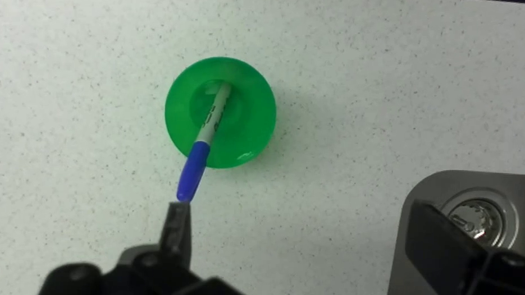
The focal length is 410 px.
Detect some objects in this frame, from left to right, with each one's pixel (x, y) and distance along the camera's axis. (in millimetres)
- blue marker: [191, 175], 269 mm
- green bowl: [247, 124], 341 mm

